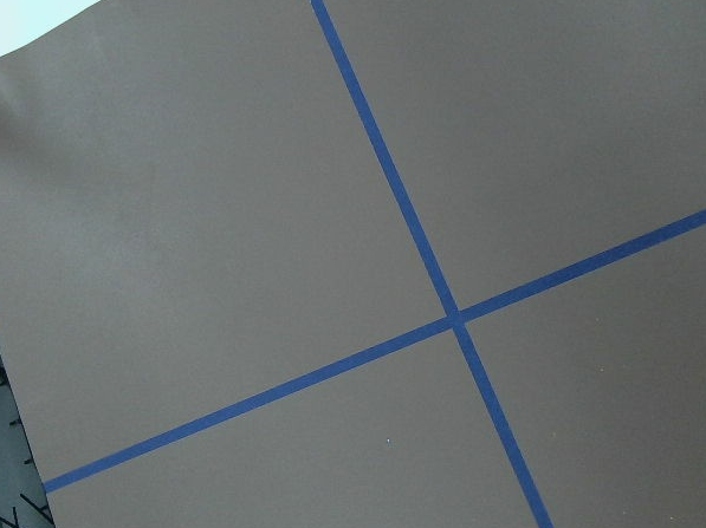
**What's the distance to pixel (x=118, y=491) from the camera position? Answer in a sentence.**
I'd estimate 476 mm.

**If I drew a straight line from pixel (x=118, y=491) to pixel (x=423, y=364), how long would it be? Tell me briefly.**
Best guess: 291 mm.

**Looking at this photo, what's the depth of pixel (x=423, y=364)? Tell me briefly.**
433 mm from the camera.

**At what distance from the camera does pixel (x=318, y=405) appear? Answer in a sentence.**
It's roughly 447 mm from the lens.

**What is the distance between pixel (x=318, y=405) and pixel (x=406, y=46), measured point to point? Tell me briefly.**
Roughly 303 mm in a straight line.

**Any idea how far pixel (x=402, y=83) is from pixel (x=418, y=57)? Tell me briefly.**
Best guess: 24 mm.

**depth of pixel (x=406, y=46)
Tell me briefly.**
Looks like 452 mm.

